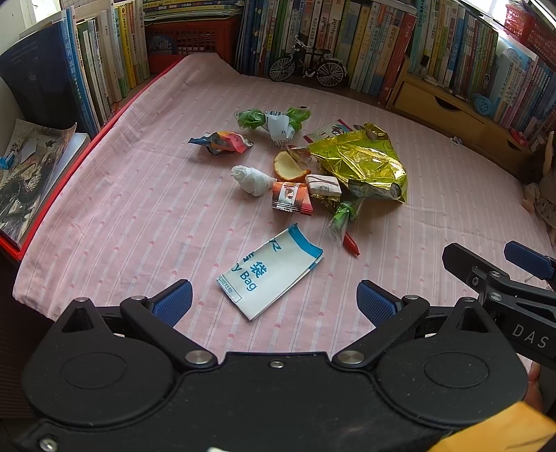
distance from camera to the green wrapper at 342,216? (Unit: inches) The distance from the camera to the green wrapper at 342,216 is 11.9 inches.
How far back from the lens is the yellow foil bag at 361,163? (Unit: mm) The distance between the lens and the yellow foil bag at 361,163 is 328 millimeters.
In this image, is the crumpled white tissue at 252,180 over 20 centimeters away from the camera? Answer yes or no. yes
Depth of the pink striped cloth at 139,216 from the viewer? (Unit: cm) The pink striped cloth at 139,216 has a depth from the camera of 31.3 centimeters.
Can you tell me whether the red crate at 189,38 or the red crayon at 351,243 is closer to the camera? When the red crate at 189,38 and the red crayon at 351,243 are compared by distance to the camera, the closer is the red crayon.
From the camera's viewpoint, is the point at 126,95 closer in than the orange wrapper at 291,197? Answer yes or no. no
